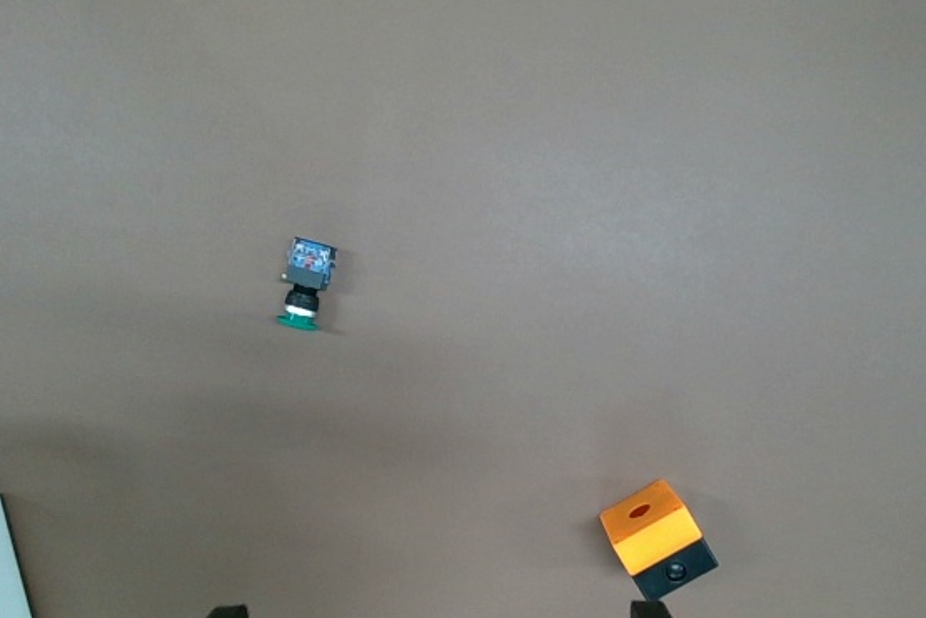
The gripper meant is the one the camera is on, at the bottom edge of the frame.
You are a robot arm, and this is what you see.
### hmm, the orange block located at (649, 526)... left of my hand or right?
Right.

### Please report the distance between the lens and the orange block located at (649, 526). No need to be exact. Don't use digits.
Fifty-six centimetres.

